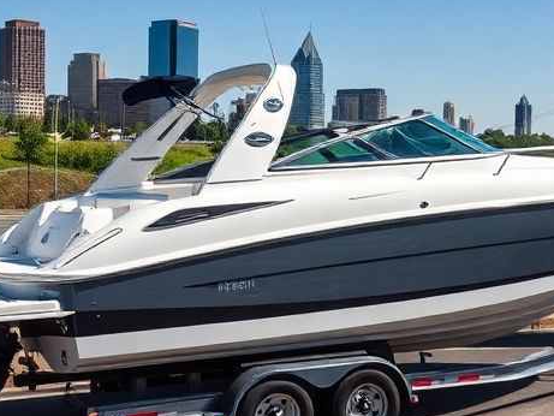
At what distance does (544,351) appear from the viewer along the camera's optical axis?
28.4ft

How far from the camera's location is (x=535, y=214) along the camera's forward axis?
8.16 metres

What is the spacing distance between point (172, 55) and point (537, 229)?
383cm

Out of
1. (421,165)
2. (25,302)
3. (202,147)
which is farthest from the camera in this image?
(202,147)

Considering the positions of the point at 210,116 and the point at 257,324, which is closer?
the point at 257,324

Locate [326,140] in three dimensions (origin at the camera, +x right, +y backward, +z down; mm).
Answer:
(431, -8263, -593)

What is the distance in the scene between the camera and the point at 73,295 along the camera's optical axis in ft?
21.8

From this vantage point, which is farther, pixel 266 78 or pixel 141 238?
pixel 266 78

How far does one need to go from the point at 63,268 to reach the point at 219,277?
112cm

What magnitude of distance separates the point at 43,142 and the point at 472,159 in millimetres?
51280

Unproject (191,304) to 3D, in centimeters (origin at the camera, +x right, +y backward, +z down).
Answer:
(-62, -696, 71)

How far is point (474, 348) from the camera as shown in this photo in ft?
35.7

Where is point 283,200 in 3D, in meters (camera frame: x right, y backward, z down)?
(0.05, -7.33, -0.06)

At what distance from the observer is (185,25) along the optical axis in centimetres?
987

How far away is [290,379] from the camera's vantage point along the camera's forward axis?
7.11 m

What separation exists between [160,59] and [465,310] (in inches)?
149

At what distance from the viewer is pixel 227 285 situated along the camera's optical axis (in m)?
7.05

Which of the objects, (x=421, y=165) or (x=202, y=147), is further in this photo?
(x=202, y=147)

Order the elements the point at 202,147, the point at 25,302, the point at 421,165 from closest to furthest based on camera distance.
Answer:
1. the point at 25,302
2. the point at 421,165
3. the point at 202,147

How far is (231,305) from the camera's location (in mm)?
7067

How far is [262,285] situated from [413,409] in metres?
2.35

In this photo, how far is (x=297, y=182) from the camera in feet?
24.8

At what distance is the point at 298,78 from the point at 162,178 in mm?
1537
